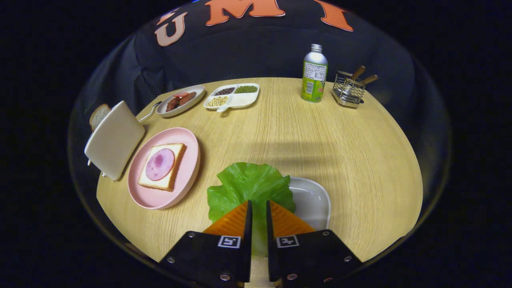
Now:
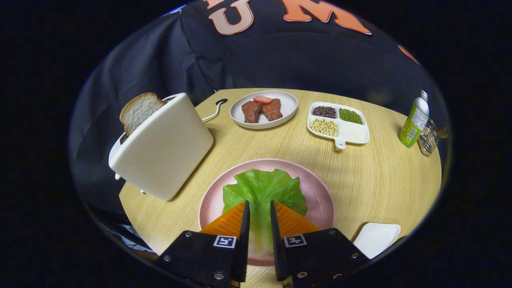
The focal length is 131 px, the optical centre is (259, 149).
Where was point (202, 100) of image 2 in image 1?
[146, 105]
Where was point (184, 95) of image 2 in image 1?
[122, 102]
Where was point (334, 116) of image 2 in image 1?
[231, 92]
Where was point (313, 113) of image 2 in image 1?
[214, 94]
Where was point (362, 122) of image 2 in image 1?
[255, 91]
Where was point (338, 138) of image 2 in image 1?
[222, 106]
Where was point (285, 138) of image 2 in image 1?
[189, 117]
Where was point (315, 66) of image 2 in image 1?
[229, 58]
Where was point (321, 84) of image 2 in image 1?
[237, 72]
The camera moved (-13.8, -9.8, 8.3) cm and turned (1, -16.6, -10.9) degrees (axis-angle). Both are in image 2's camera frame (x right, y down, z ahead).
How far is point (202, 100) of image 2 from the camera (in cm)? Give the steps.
In image 1: (146, 105)
Lens distortion: too large to triangulate
Estimated depth ≈ 80.4 cm
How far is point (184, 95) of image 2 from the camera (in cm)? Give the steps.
In image 1: (122, 102)
Lens distortion: too large to triangulate
Estimated depth ≈ 19.6 cm
